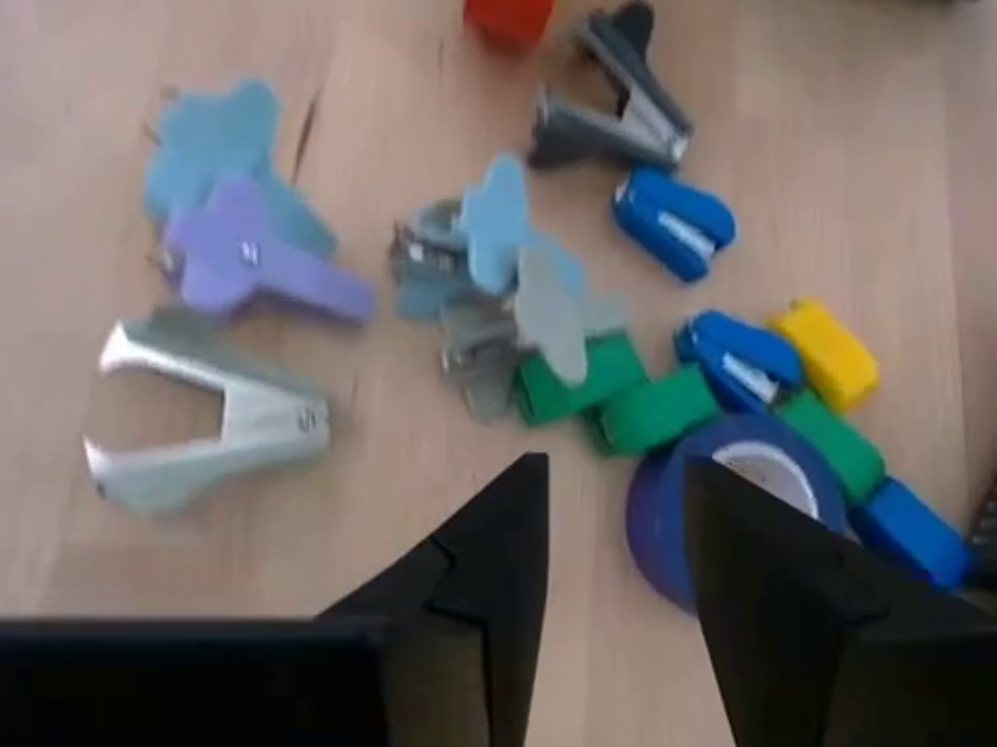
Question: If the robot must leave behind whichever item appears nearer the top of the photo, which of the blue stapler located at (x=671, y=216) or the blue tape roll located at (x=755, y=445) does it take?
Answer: the blue tape roll

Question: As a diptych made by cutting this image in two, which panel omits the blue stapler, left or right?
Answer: left

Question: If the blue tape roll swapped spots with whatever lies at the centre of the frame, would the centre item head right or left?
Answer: right

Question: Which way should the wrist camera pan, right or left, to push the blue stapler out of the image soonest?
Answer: left

